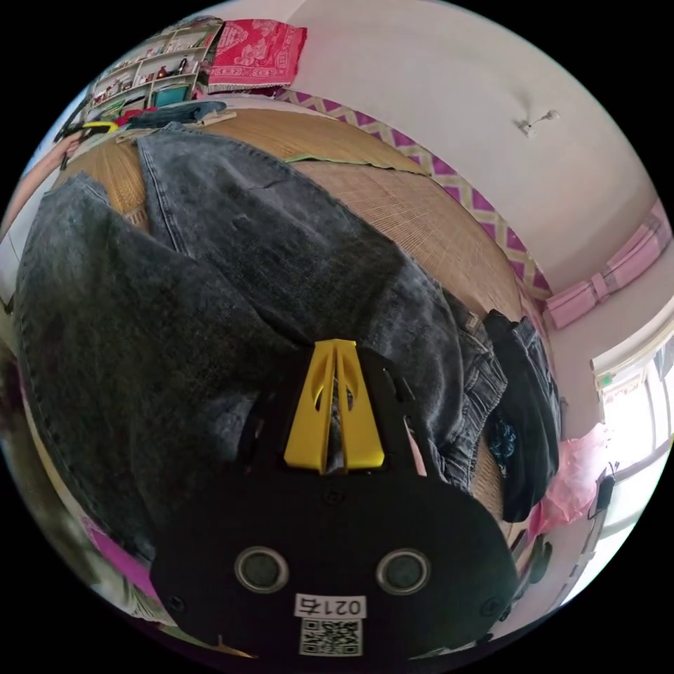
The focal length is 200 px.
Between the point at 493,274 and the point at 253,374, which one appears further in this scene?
the point at 493,274

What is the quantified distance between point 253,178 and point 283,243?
0.856ft

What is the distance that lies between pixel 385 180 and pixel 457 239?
1.636 feet

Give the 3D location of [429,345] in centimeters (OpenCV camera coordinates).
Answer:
(15.1, 0.4, 31.3)

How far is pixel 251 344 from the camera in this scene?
20.6cm

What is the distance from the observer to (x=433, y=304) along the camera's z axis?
0.36 metres

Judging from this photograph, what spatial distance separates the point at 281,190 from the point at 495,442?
81.2 cm

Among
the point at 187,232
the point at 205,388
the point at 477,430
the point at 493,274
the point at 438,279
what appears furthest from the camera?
the point at 493,274

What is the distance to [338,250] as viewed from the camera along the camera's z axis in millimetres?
342

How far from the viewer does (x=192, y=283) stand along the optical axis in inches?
7.65

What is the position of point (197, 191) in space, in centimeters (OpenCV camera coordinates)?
(-29.6, -31.6, 27.4)

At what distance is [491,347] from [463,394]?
16.5 centimetres

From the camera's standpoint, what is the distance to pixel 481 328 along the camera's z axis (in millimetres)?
418

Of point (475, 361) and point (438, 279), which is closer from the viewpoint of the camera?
point (475, 361)

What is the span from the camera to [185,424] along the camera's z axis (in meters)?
0.15

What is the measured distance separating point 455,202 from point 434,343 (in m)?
2.17

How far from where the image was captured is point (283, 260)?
0.941 feet

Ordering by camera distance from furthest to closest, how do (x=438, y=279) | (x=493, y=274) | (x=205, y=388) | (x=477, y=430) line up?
(x=493, y=274) → (x=438, y=279) → (x=477, y=430) → (x=205, y=388)

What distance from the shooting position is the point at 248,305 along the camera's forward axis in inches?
8.70

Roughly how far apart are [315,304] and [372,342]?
0.326ft

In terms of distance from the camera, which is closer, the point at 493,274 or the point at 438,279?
the point at 438,279

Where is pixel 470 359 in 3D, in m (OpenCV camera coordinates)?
(0.283, 0.034, 0.370)

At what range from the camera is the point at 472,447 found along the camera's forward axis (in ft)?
1.03
